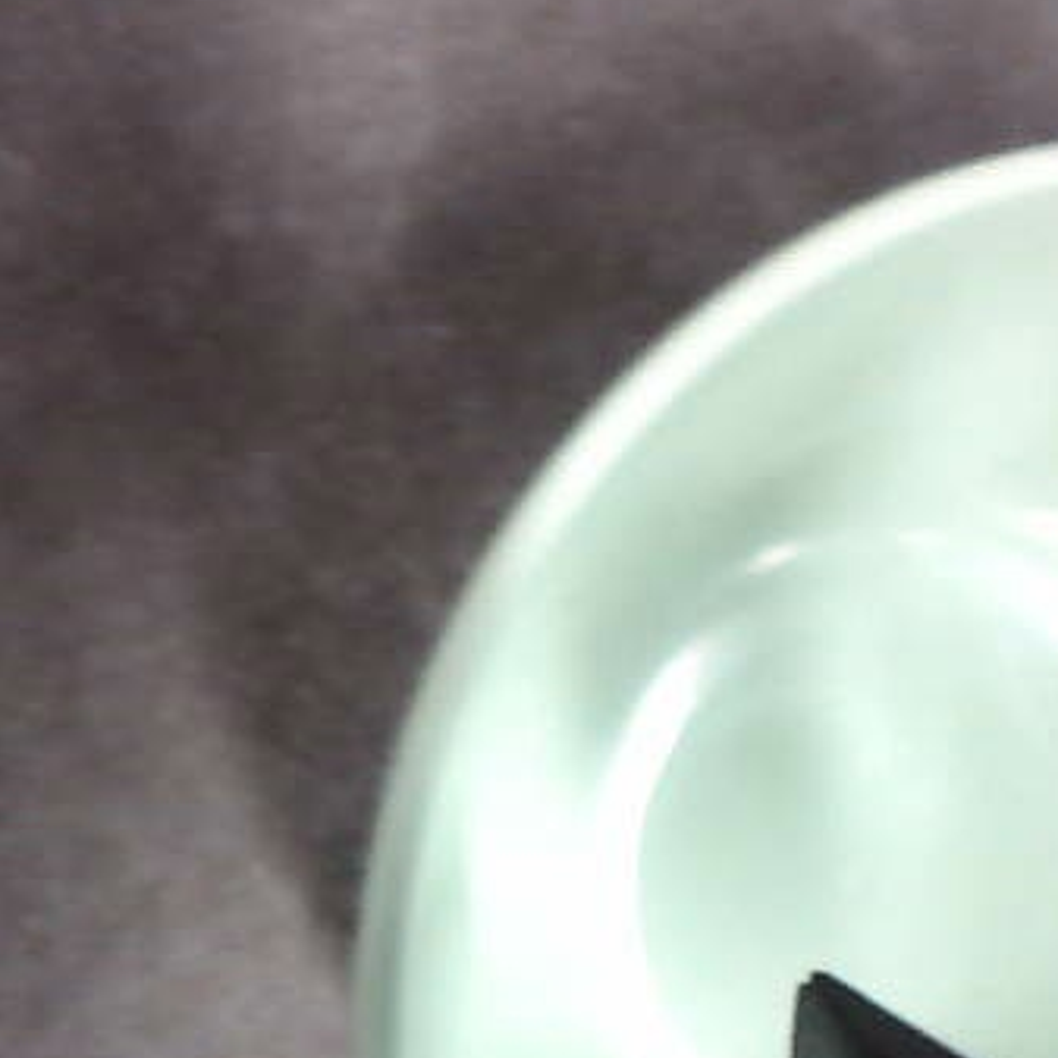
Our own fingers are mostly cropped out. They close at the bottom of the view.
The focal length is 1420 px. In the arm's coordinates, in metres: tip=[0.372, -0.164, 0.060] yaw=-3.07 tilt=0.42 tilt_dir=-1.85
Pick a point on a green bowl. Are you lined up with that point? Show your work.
Green bowl: pixel (899, 654)
Spot straight below the gripper: (380, 1022)
Offset right in the image ≈ 0.066 m
Offset up in the image ≈ 0.033 m
Image right, in the arm's axes = (cos(yaw), sin(yaw)) = (cos(-3.07), sin(-3.07)) = (-0.997, -0.072)
Image up, in the arm's axes = (-sin(yaw), cos(yaw)) = (0.072, -0.997)
Move = offset right * image right + offset up * image up = 0.066 * (-0.997, -0.072) + 0.033 * (0.072, -0.997) = (-0.063, -0.038) m
Goal = tip + move = (0.372, -0.164) + (-0.063, -0.038) = (0.309, -0.202) m
Length of the move = sqrt((-0.063)^2 + (-0.038)^2) = 0.074 m
Lined up (within 0.02 m)? 0.074 >= 0.02, so no
